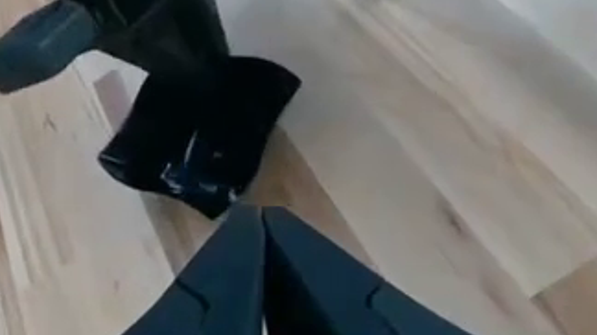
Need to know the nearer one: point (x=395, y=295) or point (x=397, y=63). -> point (x=395, y=295)
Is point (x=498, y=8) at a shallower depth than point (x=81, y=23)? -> Nope
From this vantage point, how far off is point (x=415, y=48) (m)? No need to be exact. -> 0.33
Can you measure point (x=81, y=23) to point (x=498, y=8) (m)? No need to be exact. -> 0.22
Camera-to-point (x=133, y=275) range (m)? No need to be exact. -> 0.31
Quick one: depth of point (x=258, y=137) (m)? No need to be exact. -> 0.32
